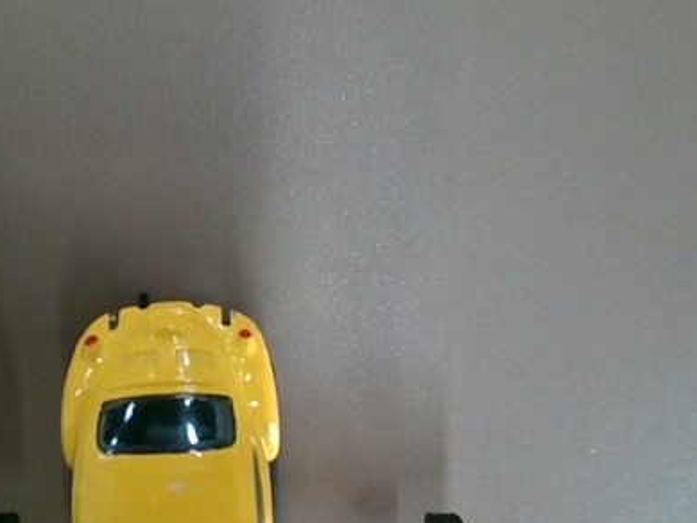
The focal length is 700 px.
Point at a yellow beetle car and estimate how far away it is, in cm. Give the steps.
Pixel: (172, 428)
Endpoints: (72, 497), (271, 490)
Size in pixels = √((271 − 72)² + (497 − 490)²) = 199 px
True size ≈ 3.9 cm
Distance = focal length × true size ÷ size in pixels = 700 × 3.9 ÷ 199 = 13.7 cm
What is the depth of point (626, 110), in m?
0.166
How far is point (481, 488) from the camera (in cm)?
16.9
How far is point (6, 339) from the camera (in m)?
0.157
